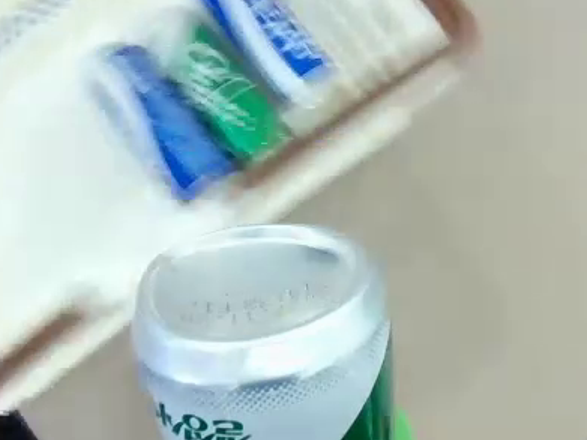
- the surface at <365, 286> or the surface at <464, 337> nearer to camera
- the surface at <365, 286>
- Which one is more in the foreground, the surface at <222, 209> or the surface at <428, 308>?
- the surface at <222, 209>
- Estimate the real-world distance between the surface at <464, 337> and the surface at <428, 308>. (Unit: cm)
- roughly 4.3 centimetres
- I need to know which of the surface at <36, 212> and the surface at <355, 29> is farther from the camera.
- the surface at <36, 212>
